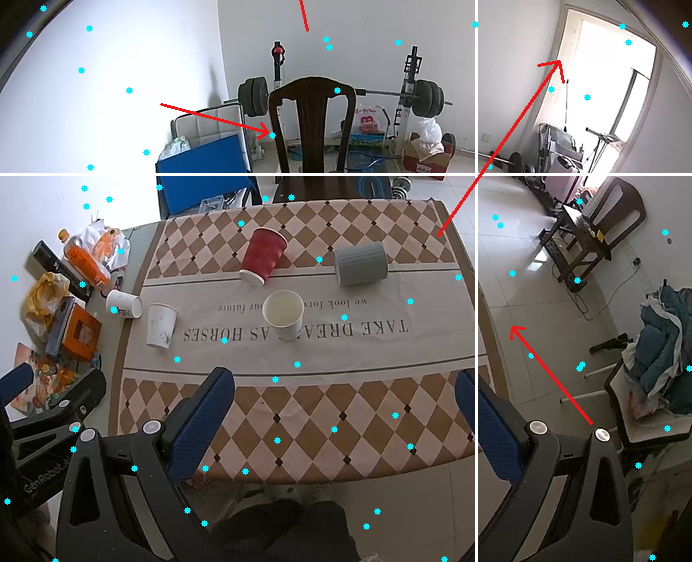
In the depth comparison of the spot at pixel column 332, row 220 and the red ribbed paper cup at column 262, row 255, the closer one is the red ribbed paper cup at column 262, row 255.
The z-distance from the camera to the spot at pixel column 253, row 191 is 132.5 cm.
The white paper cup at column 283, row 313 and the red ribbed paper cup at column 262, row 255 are 15.1 cm apart.
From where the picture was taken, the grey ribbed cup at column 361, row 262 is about 54.1 cm away.
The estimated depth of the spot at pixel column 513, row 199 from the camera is 206.4 cm.
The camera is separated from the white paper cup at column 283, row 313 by 48.7 cm.
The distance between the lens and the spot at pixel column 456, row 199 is 194.7 cm.
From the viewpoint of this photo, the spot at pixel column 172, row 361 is 48.4 cm away.
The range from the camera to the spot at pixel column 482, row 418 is 8.4 cm.
